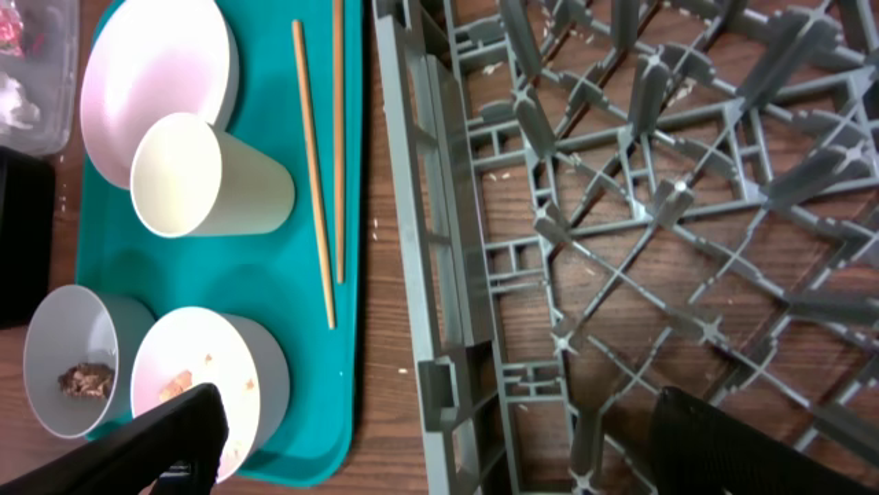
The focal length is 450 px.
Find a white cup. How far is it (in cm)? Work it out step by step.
Location: (212, 190)
Edges: (210, 125), (214, 234)
Size in the image = sqrt((214 - 210)^2 + (234 - 125)^2) = 109 px
True size: about 6.6 cm
Depth = focal length * true size / size in the image = 450 * 6.6 / 109 = 27.2 cm
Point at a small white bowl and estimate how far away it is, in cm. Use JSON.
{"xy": [202, 343], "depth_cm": 34.2}
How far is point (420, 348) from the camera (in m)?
0.19
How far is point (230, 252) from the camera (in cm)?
36.2
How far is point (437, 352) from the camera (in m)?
0.19
